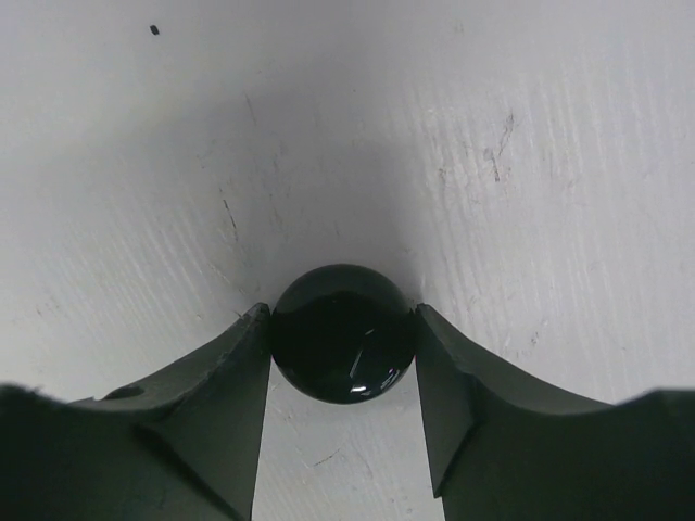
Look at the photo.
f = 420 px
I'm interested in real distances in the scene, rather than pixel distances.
- How much distance lies between the spot at pixel (303, 322) and the spot at pixel (278, 180), point to point? A rough figure will do.
- 2 inches
- How far is the spot at pixel (500, 366) away from the gripped disc at pixel (344, 335)? A rough figure will do.
- 2 inches
- The spot at pixel (278, 180) is how far from the camera?
Options: 18 inches | 33 inches | 5 inches | 10 inches
- 5 inches
